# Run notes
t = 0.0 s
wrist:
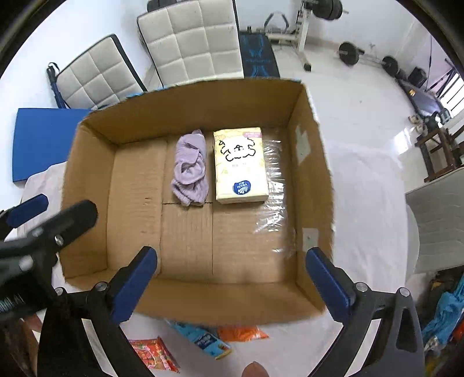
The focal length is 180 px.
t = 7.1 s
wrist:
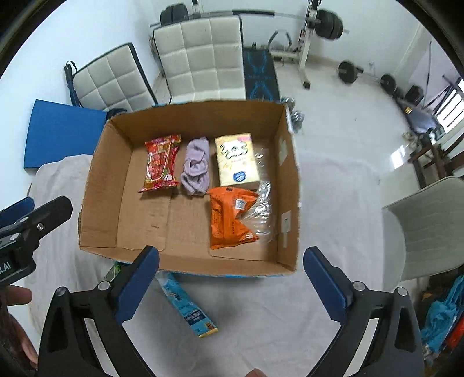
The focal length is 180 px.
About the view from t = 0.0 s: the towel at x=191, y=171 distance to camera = 10 inches
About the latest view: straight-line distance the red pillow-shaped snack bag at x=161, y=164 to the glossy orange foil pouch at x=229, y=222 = 7 inches
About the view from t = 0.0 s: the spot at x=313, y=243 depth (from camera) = 7 inches
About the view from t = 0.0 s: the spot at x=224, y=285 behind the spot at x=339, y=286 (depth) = 7 inches
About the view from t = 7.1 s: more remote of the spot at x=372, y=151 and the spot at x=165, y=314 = The spot at x=372, y=151
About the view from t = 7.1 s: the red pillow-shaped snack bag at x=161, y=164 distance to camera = 13 inches
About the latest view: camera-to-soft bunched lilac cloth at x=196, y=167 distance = 13 inches
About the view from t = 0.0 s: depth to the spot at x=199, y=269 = 10 inches
